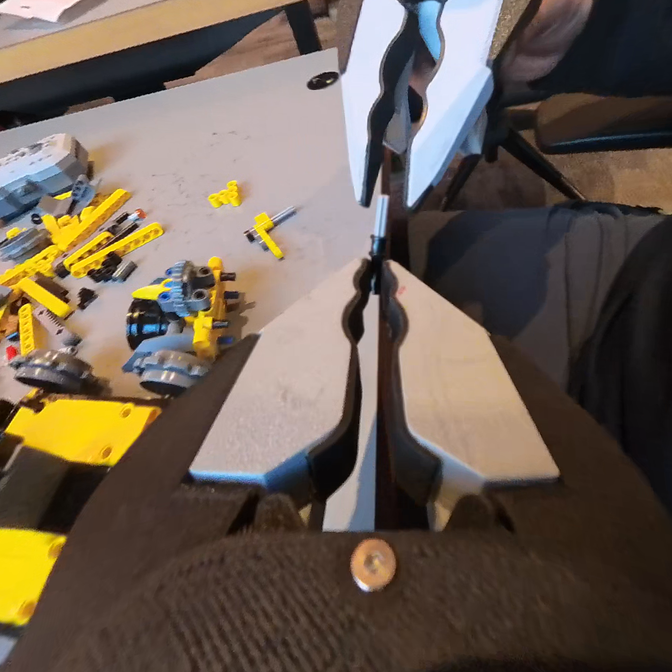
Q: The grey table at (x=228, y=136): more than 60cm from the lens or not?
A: nope
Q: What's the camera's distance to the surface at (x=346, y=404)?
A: 0.079m
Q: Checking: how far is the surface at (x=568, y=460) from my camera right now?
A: 0.065m
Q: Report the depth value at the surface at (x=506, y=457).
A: 0.067m
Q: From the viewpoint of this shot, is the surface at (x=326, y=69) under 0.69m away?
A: yep
